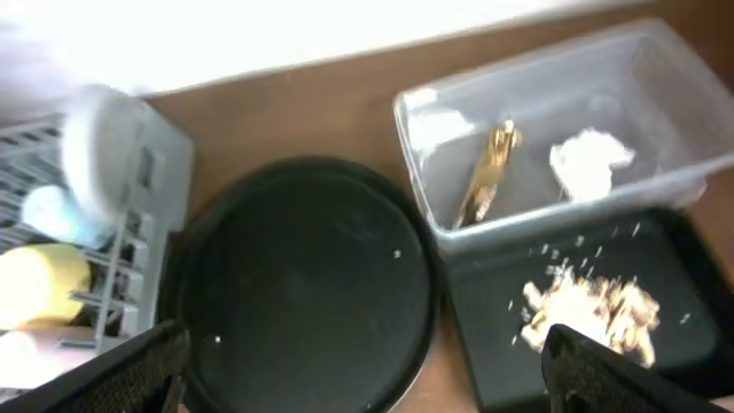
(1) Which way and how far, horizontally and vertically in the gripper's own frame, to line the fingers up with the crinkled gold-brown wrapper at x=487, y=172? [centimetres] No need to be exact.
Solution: It's 15cm right and 8cm down in the gripper's frame.
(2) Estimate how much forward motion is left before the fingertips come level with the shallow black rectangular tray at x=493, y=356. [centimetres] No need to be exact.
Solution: 23cm from the fingertips.
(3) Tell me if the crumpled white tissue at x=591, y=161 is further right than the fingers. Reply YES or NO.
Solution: YES
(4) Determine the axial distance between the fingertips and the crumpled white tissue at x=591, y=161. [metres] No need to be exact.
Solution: Looks like 0.34m.
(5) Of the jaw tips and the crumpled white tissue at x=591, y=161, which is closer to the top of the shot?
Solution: The crumpled white tissue at x=591, y=161 is nearer the top of the shot than the jaw tips.
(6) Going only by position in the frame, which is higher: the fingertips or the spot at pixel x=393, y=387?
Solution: The fingertips are higher in the frame.
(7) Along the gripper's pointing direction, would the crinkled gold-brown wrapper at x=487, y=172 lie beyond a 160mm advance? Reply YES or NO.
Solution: YES
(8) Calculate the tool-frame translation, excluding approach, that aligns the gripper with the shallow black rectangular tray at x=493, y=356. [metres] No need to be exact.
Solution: The gripper should go 0.14m right and 0.25m down.
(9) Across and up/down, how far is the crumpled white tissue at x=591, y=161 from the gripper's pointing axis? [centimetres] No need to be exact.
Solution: The alignment correction needed for the crumpled white tissue at x=591, y=161 in gripper coordinates is 26cm right and 6cm down.
